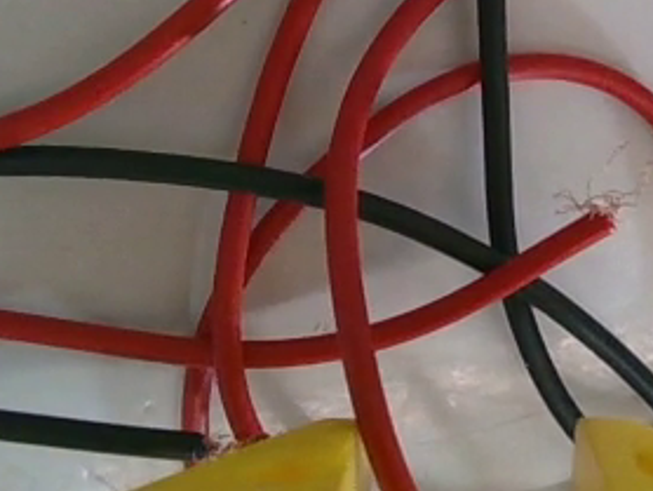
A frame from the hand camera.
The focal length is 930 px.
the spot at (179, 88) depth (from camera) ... 4.1 in
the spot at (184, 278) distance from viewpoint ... 4.4 in
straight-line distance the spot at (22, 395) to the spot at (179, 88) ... 1.6 in
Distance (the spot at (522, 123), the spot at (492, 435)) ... 1.7 in
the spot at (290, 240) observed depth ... 4.4 in
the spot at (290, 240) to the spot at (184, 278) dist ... 0.5 in
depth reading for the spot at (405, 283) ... 4.6 in
